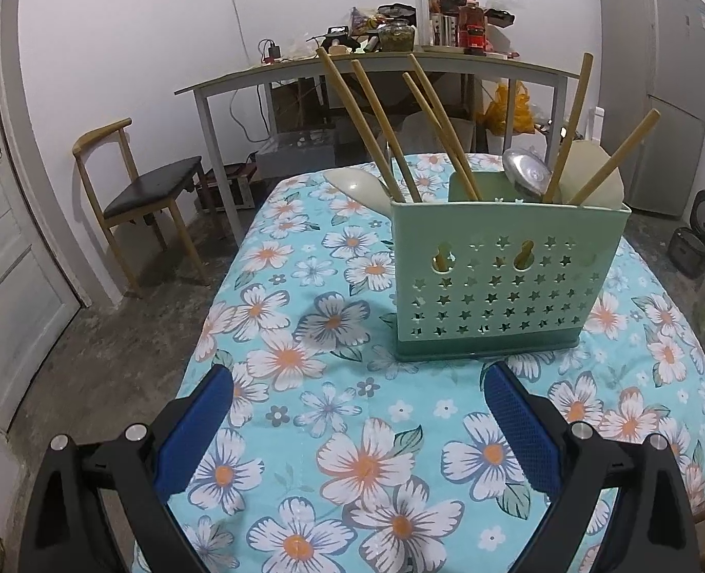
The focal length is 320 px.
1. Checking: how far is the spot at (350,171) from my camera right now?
Roughly 21.6 cm
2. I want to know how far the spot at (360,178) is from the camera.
Roughly 21.4 cm
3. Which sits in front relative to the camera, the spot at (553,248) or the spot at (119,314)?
The spot at (553,248)
